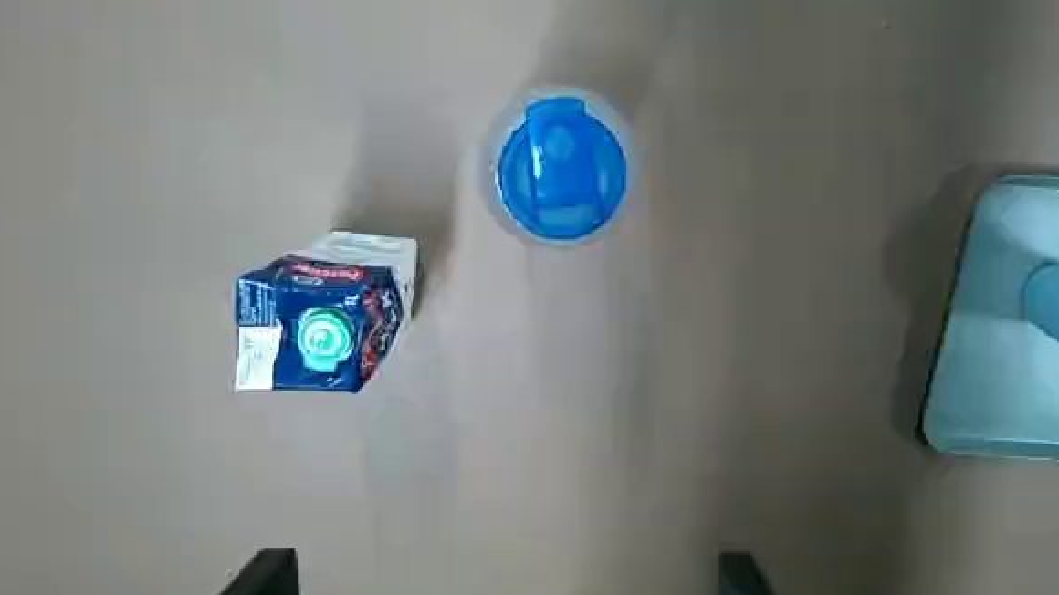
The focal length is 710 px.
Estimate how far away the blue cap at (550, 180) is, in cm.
33.3
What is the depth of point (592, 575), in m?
0.685
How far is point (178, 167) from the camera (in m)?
0.569
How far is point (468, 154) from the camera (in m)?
0.574
